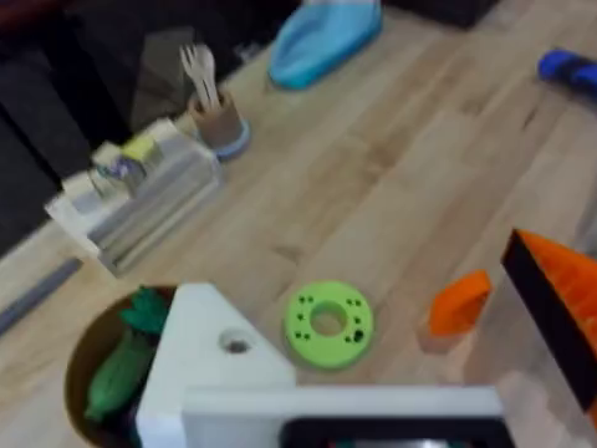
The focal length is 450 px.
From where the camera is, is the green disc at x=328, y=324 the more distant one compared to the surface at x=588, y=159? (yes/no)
no

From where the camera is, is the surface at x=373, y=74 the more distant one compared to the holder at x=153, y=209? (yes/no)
yes

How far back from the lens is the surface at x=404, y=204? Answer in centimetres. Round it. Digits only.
55

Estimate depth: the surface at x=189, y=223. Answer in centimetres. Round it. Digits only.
57

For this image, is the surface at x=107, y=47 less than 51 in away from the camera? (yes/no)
no

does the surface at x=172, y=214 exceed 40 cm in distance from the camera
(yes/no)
yes

